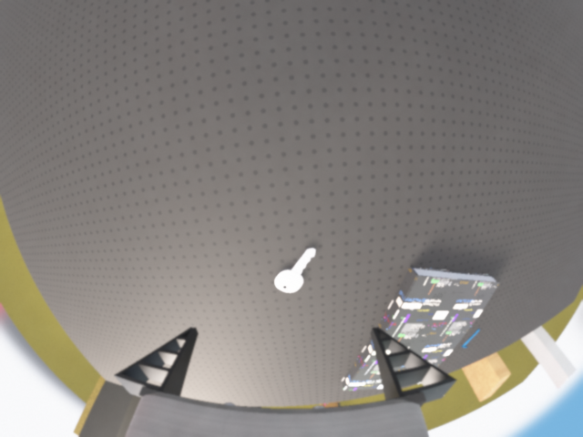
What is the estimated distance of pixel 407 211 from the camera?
7.22 inches

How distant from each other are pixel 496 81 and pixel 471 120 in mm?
57

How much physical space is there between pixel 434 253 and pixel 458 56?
0.594 ft

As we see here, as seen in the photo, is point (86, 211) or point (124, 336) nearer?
point (86, 211)

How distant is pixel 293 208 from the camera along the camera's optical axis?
181 millimetres

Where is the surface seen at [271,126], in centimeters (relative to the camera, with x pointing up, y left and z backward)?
(6.4, 1.4, -15.8)

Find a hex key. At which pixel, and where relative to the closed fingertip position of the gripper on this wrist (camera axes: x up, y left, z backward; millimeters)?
(469, 339), offset (-115, -278, -132)

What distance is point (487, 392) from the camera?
1046 mm

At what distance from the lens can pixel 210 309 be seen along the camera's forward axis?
22.0cm

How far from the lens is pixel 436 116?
0.502ft

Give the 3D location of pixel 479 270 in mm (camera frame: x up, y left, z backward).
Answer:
(-60, -217, -213)

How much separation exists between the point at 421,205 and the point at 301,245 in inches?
4.23

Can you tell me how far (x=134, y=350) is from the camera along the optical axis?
25.9 cm

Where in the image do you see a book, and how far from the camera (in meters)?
(425, 319), 0.212 meters

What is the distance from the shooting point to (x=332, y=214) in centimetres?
18.3

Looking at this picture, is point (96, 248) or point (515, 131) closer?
point (515, 131)

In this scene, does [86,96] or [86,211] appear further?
[86,211]

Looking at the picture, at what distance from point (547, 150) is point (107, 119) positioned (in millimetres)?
454

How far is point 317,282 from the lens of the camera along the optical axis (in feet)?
0.682
